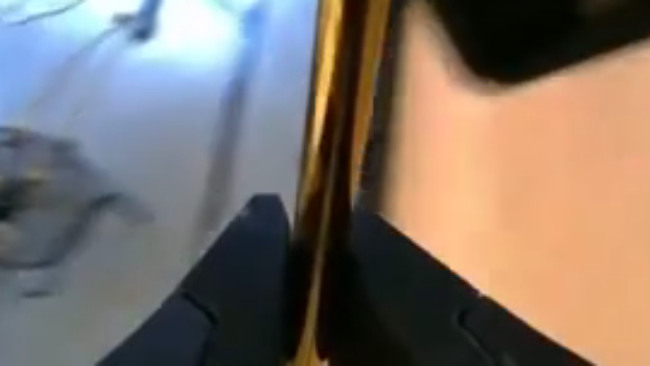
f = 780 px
Prompt: Which is closer to where the photo was taken from, the point at 27,302 or the gold holder at 352,15?
Response: The gold holder at 352,15

Prompt: Q: distance between the point at 347,131 and the point at 131,90 in feet?
Response: 9.6 ft

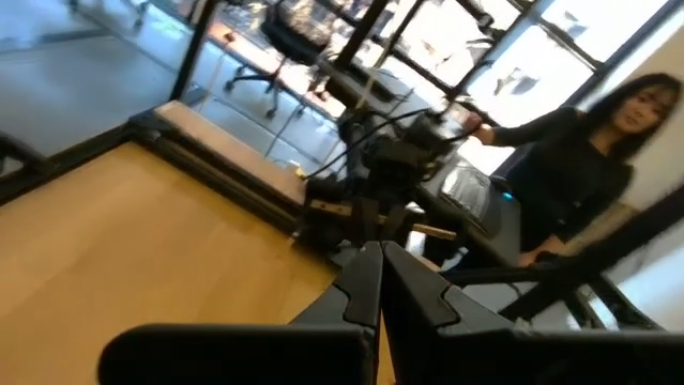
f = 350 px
Prompt: Which is closer to where the photo was taken from, the person at 599,150 or the point at 498,299?
Response: The point at 498,299

Prompt: Q: distance between the person at 599,150 and the point at 644,122 in feet?
Response: 0.5 ft

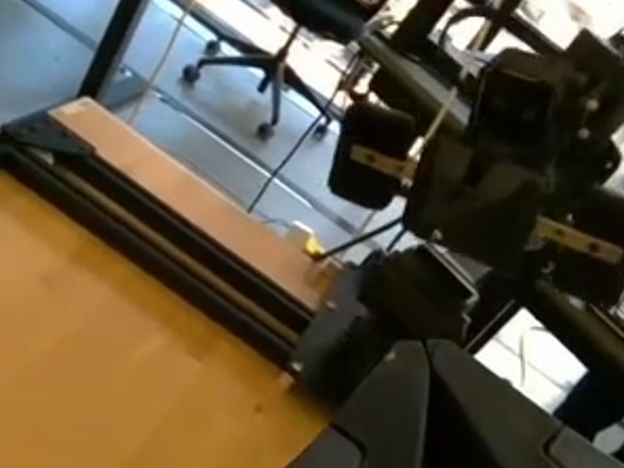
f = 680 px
Prompt: Which is closer to where the photo was taken from, the point at 199,150 or the point at 218,83?
Response: The point at 199,150

Prompt: Q: distance between the point at 163,319 and the point at 226,28 in feet?
Response: 9.3 ft

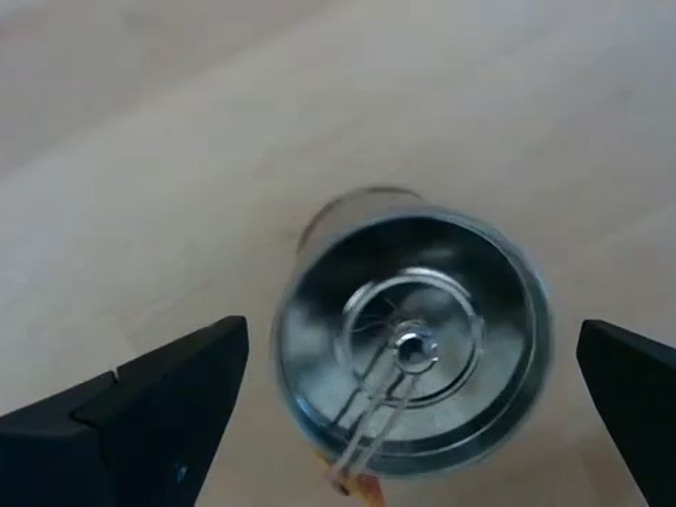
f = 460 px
Prompt: Q: distance between the point at 49,100 and the point at 526,221 in feet?
Response: 0.7 ft

